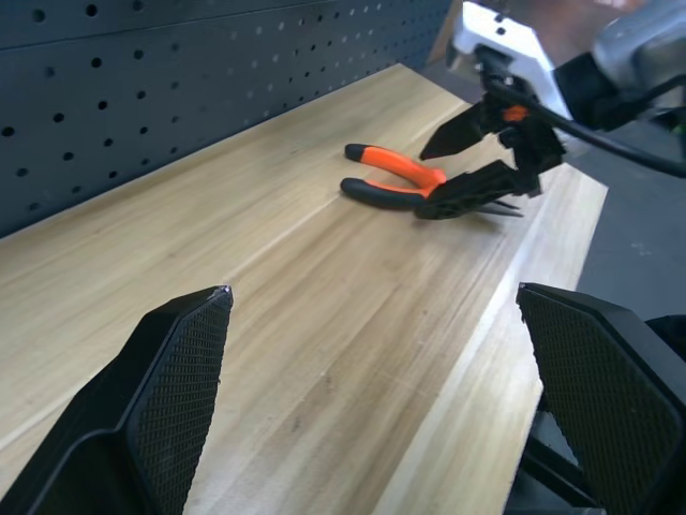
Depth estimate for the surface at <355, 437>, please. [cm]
22.1 cm
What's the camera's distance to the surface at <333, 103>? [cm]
43.0 cm
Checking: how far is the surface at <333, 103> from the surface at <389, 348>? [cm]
27.6 cm
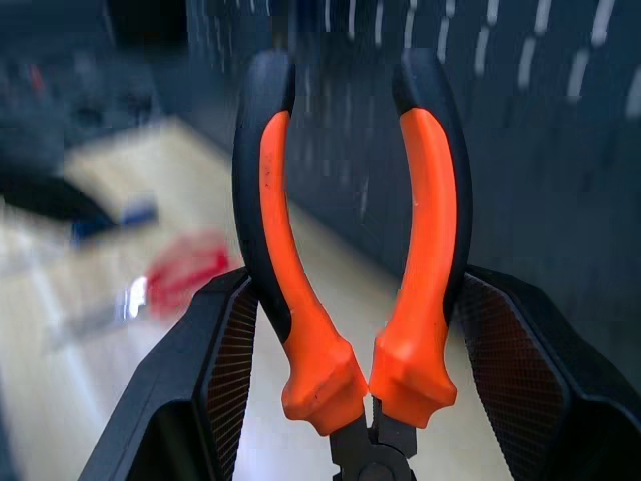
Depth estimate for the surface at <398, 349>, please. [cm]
8.1 cm
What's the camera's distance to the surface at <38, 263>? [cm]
40.2 cm
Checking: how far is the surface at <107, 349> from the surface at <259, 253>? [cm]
29.4 cm
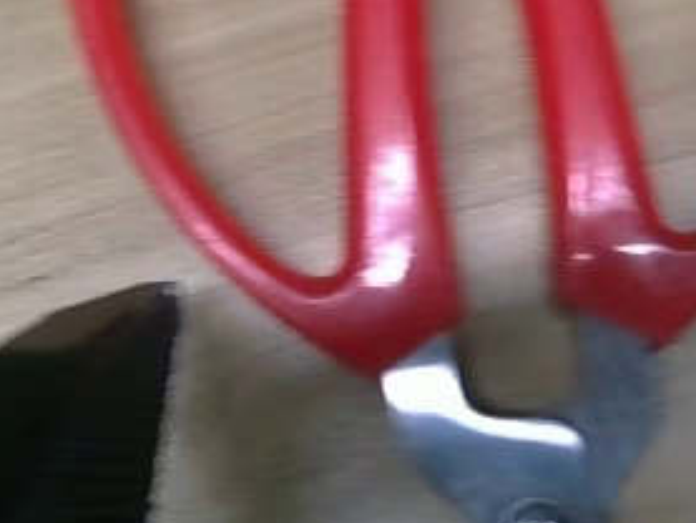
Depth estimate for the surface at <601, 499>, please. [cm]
9.6 cm
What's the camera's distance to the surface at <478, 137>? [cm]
11.1 cm
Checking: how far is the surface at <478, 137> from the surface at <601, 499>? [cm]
4.1 cm
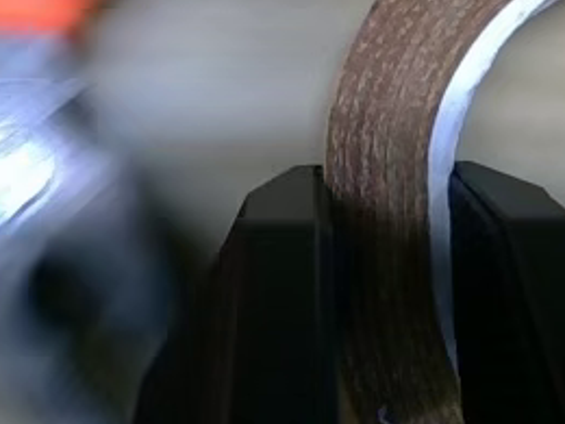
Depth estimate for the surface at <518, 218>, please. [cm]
8.1 cm
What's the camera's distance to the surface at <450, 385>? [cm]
9.5 cm
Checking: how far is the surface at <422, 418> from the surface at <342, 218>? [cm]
2.3 cm
